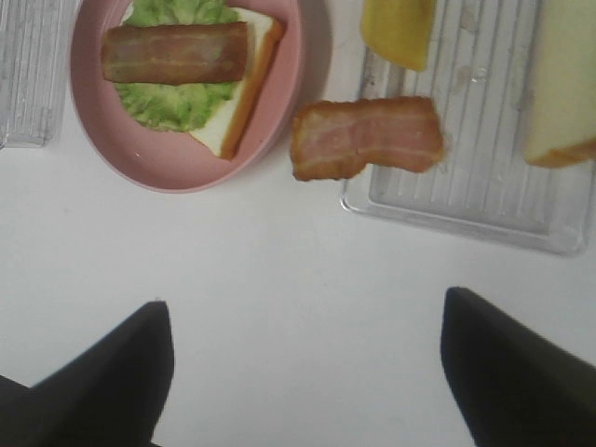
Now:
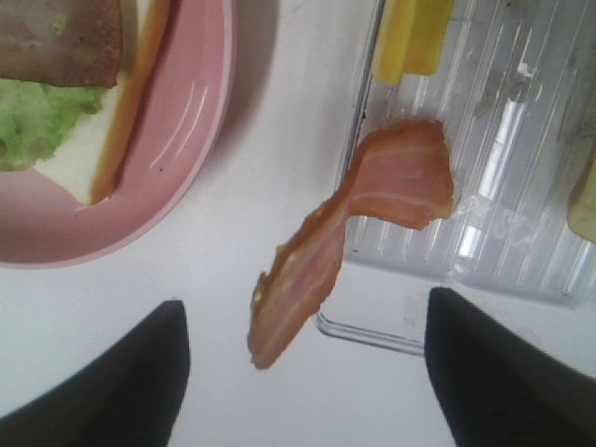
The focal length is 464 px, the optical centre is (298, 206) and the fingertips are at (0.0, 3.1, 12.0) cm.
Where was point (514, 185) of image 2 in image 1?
[486, 139]
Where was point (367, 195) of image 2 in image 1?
[384, 148]
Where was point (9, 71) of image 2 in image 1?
[190, 79]
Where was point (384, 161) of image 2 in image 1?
[394, 123]
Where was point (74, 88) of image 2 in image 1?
[220, 85]
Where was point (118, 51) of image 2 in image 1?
[244, 62]
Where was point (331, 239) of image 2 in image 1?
[346, 132]
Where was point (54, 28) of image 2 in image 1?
[214, 55]
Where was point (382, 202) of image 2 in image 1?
[396, 154]
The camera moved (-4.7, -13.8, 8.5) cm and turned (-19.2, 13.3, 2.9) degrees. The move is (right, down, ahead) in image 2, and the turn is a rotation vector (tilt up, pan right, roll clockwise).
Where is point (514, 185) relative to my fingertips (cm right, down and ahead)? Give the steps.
Same point in image 1: (486, 139)
Lens distortion: small
Corrected for the turn = (486, 139) rotated by (19.2, -13.3, -2.9) degrees = (375, -32)
Disparity in y = -32 − 185 = -217 px
Pixels from centre = -32 − 206 = -238 px
Depth = (focal length × move down − pixels from centre × move ahead) / disparity = (464 × (-13.8) − (-238) × 8.5) / (-217) = (-6403.2 − (-2023)) / (-217) = -4380.2 / (-217) = 20.2 cm
Right of the camera = (x − centre x) × depth / focal length = (514 − 298) × 20.2 / 464 = 9.4 cm
Down from the camera = (y − centre y) × depth / focal length = (185 − 206) × 20.2 / 464 = -0.9 cm
Offset = (right, down, depth) − fingertips = (9.4, -0.9, 20.2) − (0.0, 3.1, 12.0) = (9.4, -4.0, 8.2) cm
If I closed now, would that point be between the fingertips? no
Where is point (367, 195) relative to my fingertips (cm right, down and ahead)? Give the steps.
Same point in image 1: (384, 148)
Lens distortion: small
Corrected for the turn = (384, 148) rotated by (19.2, -13.3, -2.9) degrees = (270, -24)
Disparity in y = -24 − 195 = -219 px
Pixels from centre = -24 − 206 = -230 px
Depth = (focal length × move down − pixels from centre × move ahead) / disparity = (464 × (-13.8) − (-230) × 8.5) / (-219) = (-6403.2 − (-1955)) / (-219) = -4448.2 / (-219) = 20.3 cm
Right of the camera = (x − centre x) × depth / focal length = (367 − 298) × 20.3 / 464 = 3.0 cm
Down from the camera = (y − centre y) × depth / focal length = (195 − 206) × 20.3 / 464 = -0.5 cm
Offset = (right, down, depth) − fingertips = (3.0, -0.5, 20.3) − (0.0, 3.1, 12.0) = (3.0, -3.6, 8.3) cm
If I closed now, would that point be between the fingertips? no
